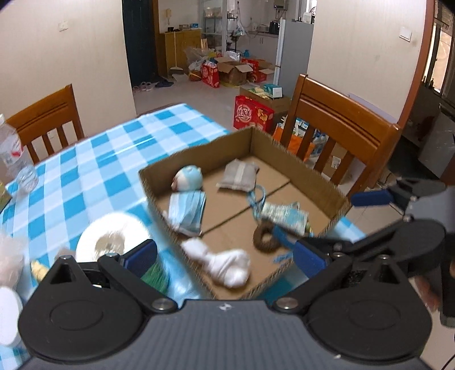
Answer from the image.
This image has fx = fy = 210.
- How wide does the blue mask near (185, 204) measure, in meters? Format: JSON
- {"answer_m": 0.052}
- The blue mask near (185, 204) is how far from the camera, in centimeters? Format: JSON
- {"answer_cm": 31.5}
